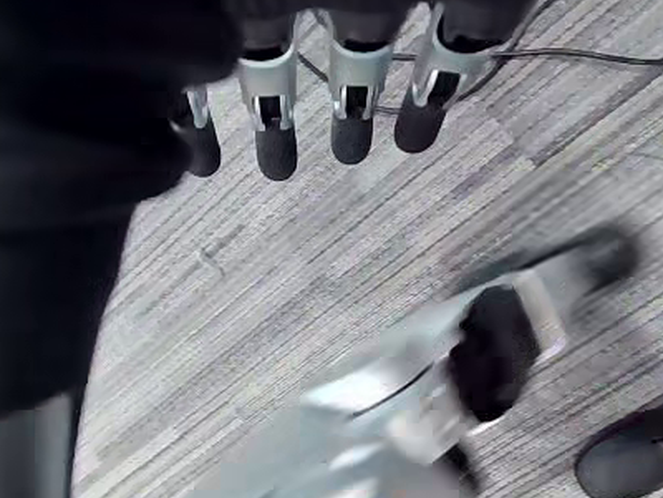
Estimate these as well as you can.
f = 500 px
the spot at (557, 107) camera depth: 58.0 centimetres.
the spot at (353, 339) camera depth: 62.6 centimetres.
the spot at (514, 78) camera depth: 59.1 centimetres.
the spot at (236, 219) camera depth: 67.3 centimetres.
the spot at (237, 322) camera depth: 66.9 centimetres.
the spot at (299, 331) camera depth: 64.5 centimetres.
